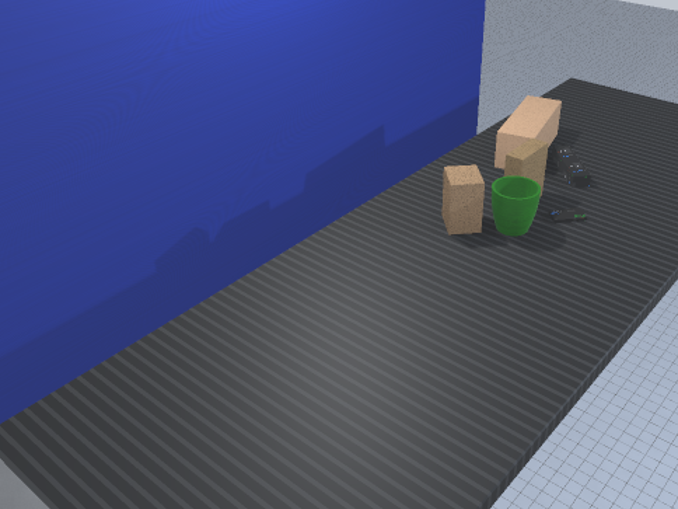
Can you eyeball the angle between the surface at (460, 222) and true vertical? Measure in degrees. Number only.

0

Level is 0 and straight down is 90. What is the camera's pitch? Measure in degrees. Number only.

34

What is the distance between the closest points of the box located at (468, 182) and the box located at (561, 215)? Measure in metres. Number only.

0.13

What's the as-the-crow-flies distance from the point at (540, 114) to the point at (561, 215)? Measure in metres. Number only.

0.27

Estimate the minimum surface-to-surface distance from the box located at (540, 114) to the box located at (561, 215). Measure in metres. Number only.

0.14

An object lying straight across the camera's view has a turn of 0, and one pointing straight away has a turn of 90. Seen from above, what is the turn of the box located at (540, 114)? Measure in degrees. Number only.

61

